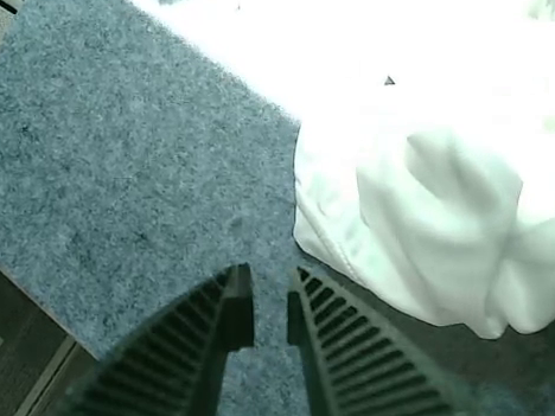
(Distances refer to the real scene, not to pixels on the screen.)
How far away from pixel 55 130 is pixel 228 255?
139 millimetres

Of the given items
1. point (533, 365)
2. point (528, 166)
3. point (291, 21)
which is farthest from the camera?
point (291, 21)

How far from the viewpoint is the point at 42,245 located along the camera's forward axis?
1.112ft

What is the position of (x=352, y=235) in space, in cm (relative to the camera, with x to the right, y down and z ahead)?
(3.8, 1.4, 26.9)

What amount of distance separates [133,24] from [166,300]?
0.550 ft

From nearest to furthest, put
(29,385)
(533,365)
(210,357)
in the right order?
(210,357), (533,365), (29,385)

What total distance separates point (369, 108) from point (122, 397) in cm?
20.3

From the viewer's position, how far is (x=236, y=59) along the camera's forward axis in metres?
0.306

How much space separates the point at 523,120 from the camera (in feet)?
0.714

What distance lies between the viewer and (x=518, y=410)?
264 millimetres

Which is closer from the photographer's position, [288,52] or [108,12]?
[288,52]

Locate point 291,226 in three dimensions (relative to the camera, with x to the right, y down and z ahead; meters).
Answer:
(0.008, 0.010, 0.296)

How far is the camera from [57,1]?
339 millimetres

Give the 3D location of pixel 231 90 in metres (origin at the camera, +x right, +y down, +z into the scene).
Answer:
(-0.026, -0.068, 0.306)

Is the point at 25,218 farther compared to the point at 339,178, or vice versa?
the point at 25,218

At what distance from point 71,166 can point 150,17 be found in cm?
10.4

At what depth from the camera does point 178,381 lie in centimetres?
9.3

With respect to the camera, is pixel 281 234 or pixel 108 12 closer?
pixel 281 234

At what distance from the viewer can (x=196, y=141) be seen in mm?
312

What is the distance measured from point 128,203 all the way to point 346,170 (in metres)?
0.138

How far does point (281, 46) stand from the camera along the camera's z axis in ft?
0.978

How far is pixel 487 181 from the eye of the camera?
0.670 feet

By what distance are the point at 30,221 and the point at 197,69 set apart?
5.69 inches
